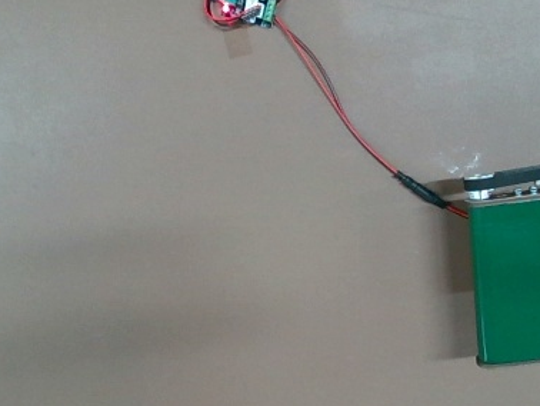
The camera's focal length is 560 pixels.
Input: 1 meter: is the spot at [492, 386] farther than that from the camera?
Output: no
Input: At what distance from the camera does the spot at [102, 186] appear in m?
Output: 0.565
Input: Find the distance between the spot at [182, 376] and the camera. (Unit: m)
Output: 0.590
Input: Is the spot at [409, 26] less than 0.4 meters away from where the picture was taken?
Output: no
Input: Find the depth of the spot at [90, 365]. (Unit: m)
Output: 0.592
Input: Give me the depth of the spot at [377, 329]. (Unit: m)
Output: 0.574
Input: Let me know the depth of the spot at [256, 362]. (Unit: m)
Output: 0.584
